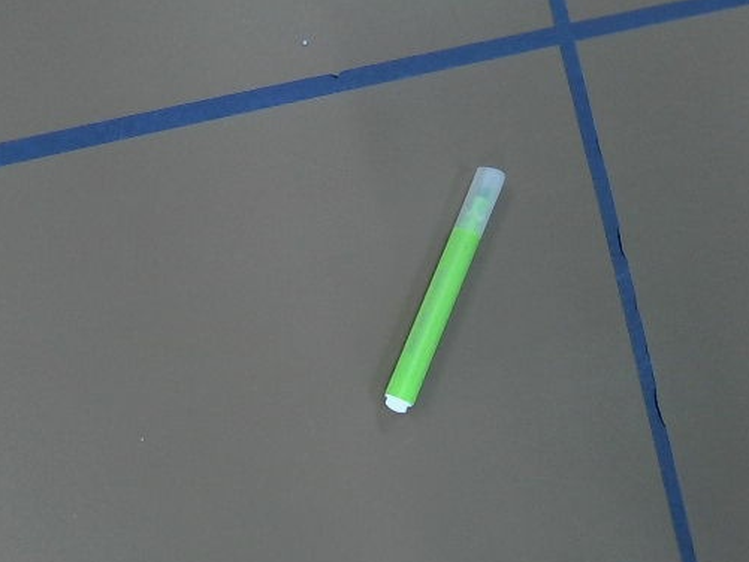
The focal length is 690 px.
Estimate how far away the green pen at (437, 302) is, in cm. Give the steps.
Real size ≈ 13.4 cm
Opposite edges: (395, 410), (492, 167)
Apparent size = √((492 - 395)² + (410 - 167)²) = 262 px
Depth = focal length · real size / apparent size = 690 · 13.4 / 262 = 35.3 cm
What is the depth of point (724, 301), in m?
0.410
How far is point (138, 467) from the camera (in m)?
0.327
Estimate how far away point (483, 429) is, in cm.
37.2
